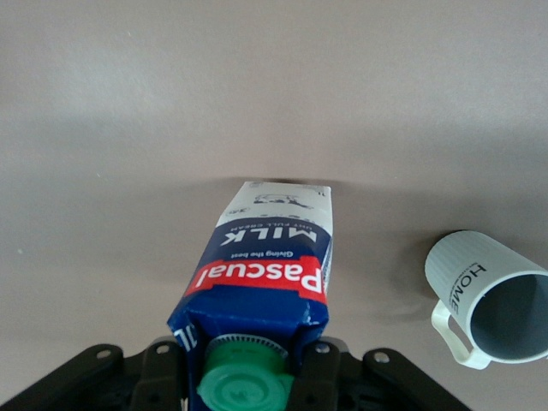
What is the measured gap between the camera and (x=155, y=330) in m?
0.383

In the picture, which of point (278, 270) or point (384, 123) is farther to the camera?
point (384, 123)

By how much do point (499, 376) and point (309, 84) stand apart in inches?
15.30

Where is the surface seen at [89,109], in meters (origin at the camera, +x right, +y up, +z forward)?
(-0.180, 0.096, 0.316)

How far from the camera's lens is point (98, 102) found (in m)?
0.314

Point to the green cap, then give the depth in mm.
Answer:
(244, 377), 108 mm

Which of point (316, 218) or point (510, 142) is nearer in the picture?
point (316, 218)

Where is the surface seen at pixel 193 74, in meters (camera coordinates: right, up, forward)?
(-0.076, 0.124, 0.302)

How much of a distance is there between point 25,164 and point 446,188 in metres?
0.422

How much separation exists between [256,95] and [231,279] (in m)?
0.223

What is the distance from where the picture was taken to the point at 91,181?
1.103 feet

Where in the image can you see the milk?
[265,265]

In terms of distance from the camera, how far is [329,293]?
35.8cm

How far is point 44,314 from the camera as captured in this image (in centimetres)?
38.5

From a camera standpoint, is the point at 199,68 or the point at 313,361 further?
the point at 199,68

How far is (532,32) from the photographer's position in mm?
280

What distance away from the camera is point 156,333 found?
384mm

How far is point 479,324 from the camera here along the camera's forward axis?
0.304m

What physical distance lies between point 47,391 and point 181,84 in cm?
27.1
